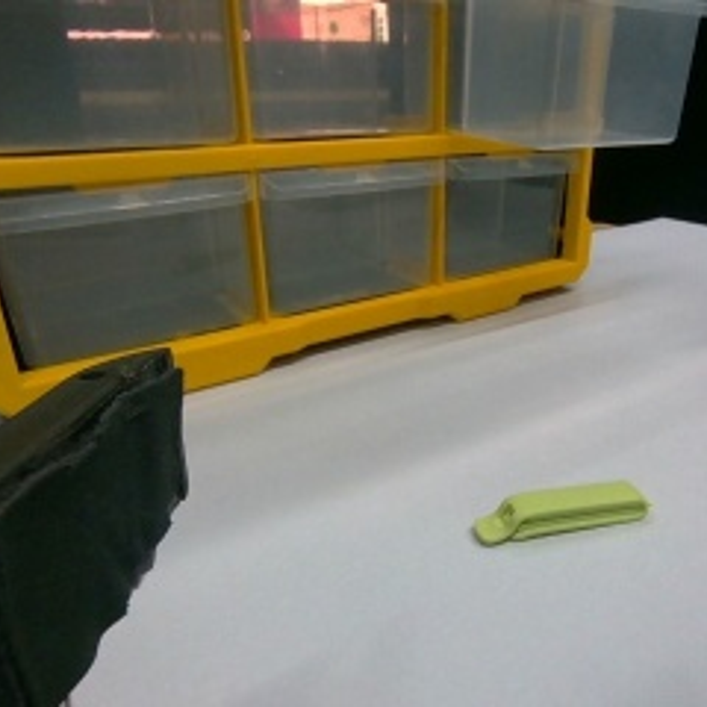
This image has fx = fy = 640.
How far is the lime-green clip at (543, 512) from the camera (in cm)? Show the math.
Real size ≈ 6.0 cm
Endpoints: (479, 523), (639, 497)
Size in pixels = √((639 - 479)² + (523 - 497)²) = 162 px
Depth = focal length · real size / size in pixels = 640 · 6.0 / 162 = 23.7 cm
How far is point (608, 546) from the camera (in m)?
0.22
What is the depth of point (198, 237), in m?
0.32
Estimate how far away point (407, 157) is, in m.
0.37
